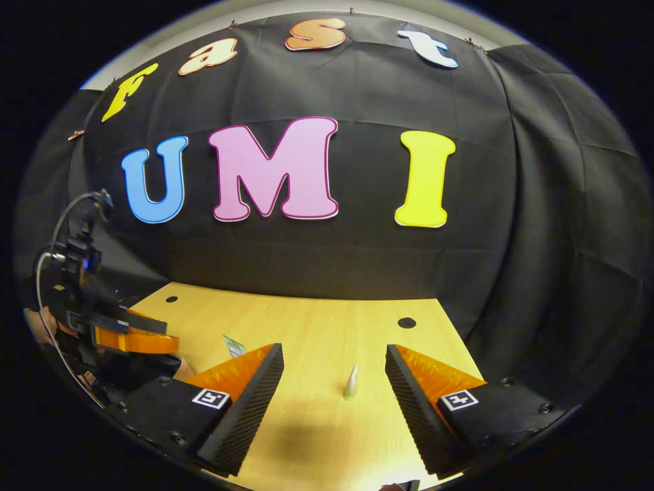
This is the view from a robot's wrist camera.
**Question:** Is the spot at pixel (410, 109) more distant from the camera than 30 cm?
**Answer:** Yes.

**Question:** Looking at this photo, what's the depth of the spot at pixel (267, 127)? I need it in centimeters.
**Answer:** 47.9 cm.

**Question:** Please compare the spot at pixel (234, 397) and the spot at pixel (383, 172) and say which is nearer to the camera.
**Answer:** The spot at pixel (234, 397).

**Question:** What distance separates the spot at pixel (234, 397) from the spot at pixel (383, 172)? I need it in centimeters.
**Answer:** 56.4 cm.

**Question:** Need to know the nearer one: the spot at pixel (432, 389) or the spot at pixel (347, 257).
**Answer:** The spot at pixel (432, 389).

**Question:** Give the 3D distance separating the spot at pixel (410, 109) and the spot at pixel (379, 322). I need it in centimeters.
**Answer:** 68.3 cm.

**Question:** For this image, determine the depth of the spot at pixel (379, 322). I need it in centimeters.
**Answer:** 58.2 cm.

